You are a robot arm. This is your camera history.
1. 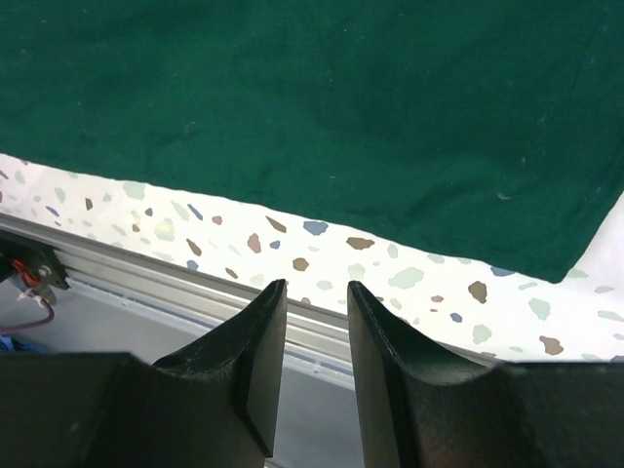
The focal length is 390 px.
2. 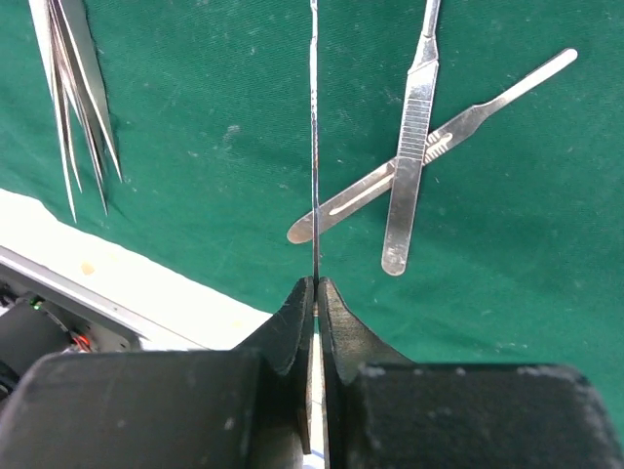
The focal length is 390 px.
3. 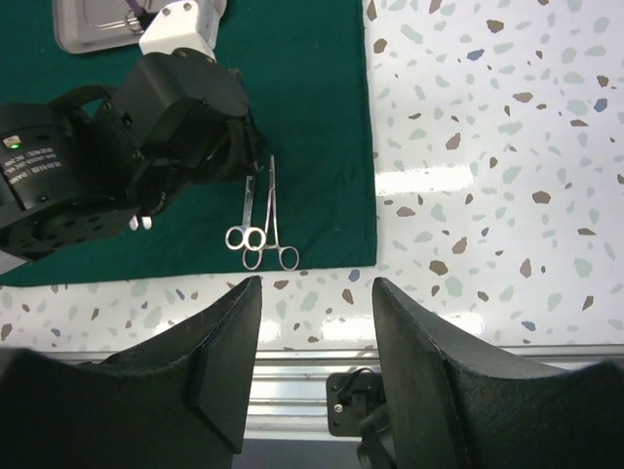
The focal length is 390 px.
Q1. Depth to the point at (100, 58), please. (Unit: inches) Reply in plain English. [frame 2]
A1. 6.9 inches.

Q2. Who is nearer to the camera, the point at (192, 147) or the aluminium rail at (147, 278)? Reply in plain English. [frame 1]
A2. The point at (192, 147) is nearer the lens.

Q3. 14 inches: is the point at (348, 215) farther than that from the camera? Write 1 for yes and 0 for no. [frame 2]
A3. 0

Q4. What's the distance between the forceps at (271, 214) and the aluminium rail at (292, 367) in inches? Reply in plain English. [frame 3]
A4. They're about 7.3 inches apart.

